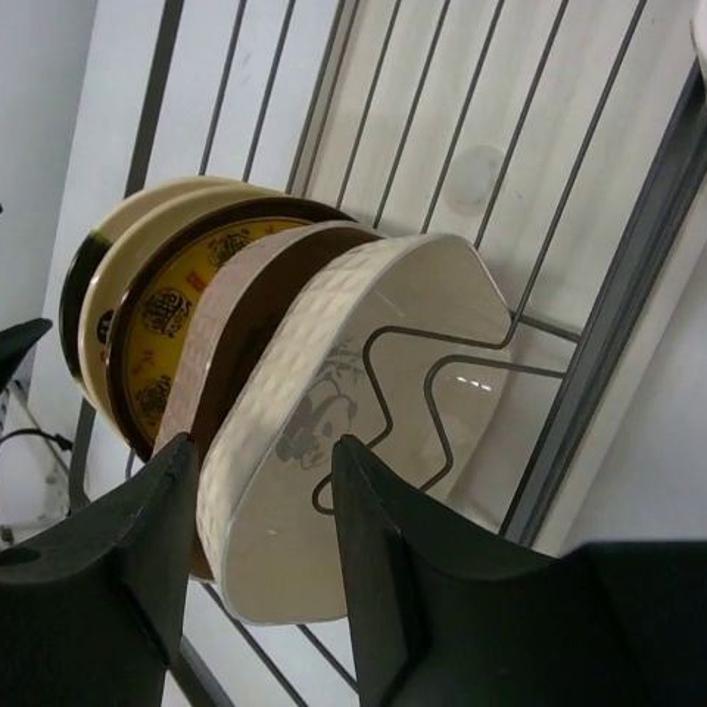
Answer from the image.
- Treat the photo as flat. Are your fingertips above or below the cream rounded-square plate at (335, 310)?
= below
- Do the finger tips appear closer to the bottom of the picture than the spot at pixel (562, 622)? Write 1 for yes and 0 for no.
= 0
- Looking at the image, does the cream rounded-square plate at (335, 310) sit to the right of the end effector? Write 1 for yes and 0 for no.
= 1
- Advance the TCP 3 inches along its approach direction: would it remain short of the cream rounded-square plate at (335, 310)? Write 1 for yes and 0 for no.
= 0
